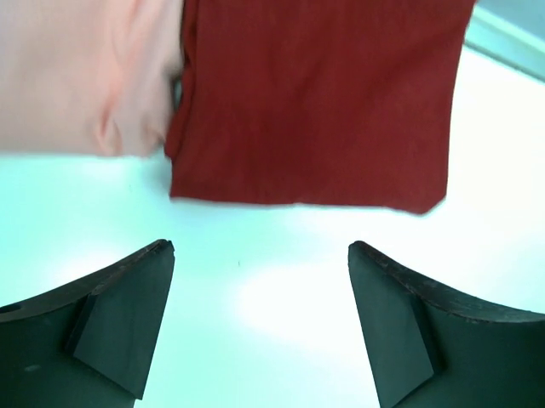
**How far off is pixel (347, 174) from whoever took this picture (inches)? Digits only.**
10.7

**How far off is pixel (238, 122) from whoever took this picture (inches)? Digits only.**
9.5

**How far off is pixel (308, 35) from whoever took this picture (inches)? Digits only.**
9.6

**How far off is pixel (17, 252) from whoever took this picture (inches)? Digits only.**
9.5

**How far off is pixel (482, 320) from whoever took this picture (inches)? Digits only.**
2.4

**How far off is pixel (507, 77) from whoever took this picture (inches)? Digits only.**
13.3

